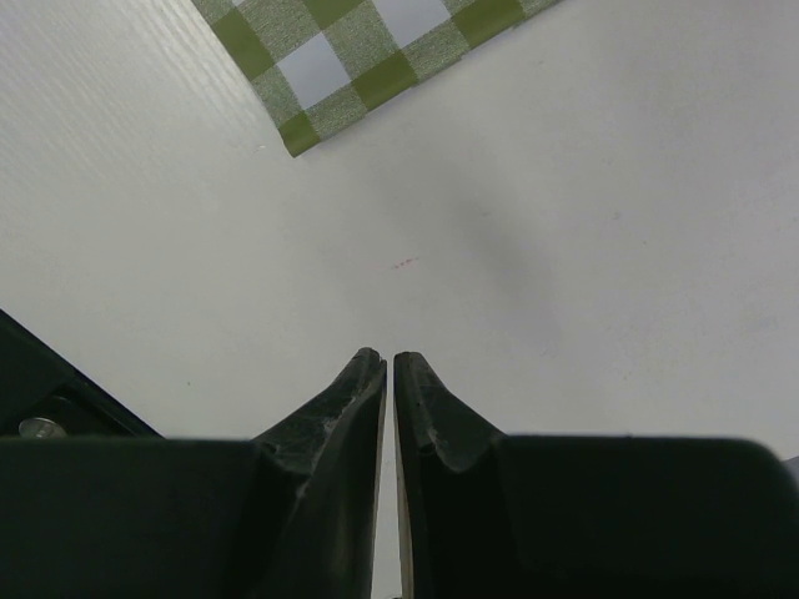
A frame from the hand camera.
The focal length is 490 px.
does the gripper need to shift right to line up with the green-and-white checked cloth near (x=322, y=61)
Write 1 for yes and 0 for no. 0
Along the approach direction, how far must the gripper still advance to reach the green-and-white checked cloth? 128mm along the approach axis.
